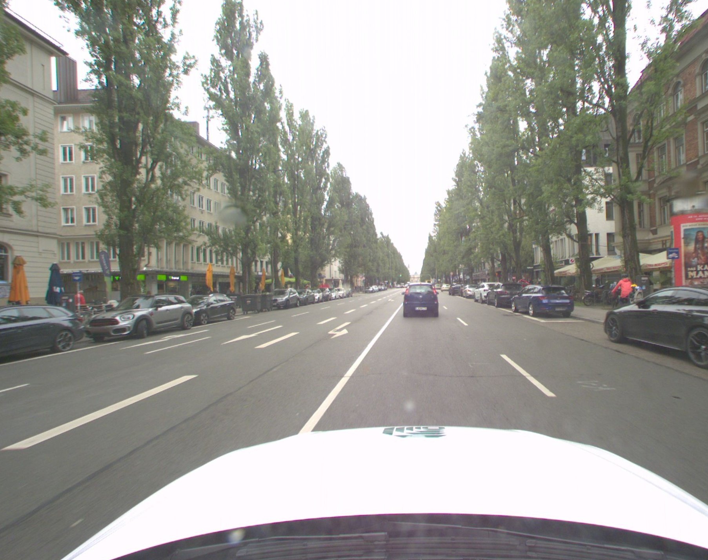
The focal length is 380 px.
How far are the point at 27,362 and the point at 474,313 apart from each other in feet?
53.4

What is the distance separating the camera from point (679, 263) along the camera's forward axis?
42.9 feet

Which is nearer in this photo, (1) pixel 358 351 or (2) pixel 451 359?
(2) pixel 451 359

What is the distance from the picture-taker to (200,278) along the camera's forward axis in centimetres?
4361

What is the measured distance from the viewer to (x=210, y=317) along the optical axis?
791 inches

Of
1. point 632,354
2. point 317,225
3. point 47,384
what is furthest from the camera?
point 317,225

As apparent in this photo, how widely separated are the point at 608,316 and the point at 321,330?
8.90m

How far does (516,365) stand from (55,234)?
3100 centimetres

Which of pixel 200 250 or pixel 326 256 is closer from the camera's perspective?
pixel 200 250

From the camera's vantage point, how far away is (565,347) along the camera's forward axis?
8.18 metres

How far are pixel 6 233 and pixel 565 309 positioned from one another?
3057cm

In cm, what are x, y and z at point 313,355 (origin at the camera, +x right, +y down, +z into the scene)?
(-81, 164, 852)

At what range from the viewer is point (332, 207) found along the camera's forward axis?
5912 cm

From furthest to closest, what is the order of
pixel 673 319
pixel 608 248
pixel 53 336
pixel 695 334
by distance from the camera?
pixel 608 248 → pixel 53 336 → pixel 673 319 → pixel 695 334

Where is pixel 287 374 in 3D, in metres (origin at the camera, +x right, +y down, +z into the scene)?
(-1.06, 1.59, 6.68)

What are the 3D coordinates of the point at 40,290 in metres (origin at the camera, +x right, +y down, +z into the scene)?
(-19.16, 0.68, 26.97)

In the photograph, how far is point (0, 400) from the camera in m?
6.68

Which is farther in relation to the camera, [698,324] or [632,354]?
[632,354]

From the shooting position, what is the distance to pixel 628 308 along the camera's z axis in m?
8.09

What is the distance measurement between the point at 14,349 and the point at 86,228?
30.8 metres

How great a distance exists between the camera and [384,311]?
839 inches

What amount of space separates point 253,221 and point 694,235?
33384mm

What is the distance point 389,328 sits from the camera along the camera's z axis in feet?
42.3
